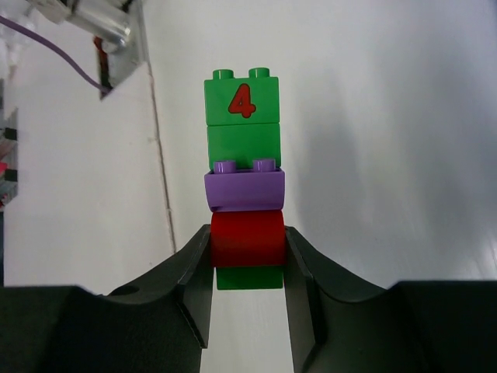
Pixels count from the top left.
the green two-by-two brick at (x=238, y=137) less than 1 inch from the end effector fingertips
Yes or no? no
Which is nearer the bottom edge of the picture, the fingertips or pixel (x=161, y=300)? Pixel (x=161, y=300) is closer to the bottom edge than the fingertips.
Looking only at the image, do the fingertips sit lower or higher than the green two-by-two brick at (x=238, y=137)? In the image, the fingertips appear lower than the green two-by-two brick at (x=238, y=137).
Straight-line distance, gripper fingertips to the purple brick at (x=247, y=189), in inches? 1.4 inches from the fingertips.
